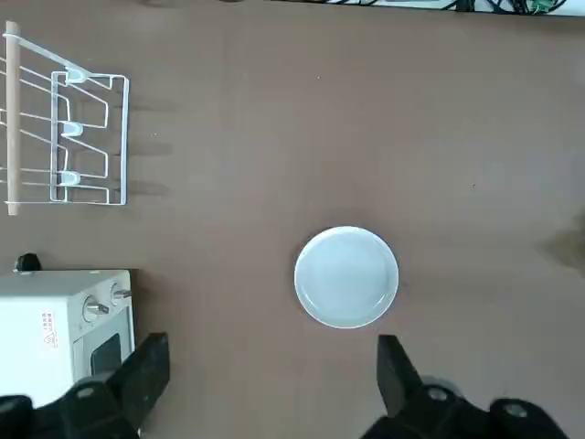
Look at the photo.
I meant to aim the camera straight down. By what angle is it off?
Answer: approximately 4°
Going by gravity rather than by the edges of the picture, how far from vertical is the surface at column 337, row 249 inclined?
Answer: approximately 87°
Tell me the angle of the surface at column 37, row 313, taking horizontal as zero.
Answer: approximately 0°
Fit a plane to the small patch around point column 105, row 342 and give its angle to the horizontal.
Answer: approximately 86°
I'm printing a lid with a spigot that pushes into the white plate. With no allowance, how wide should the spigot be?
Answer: approximately 16.9 cm
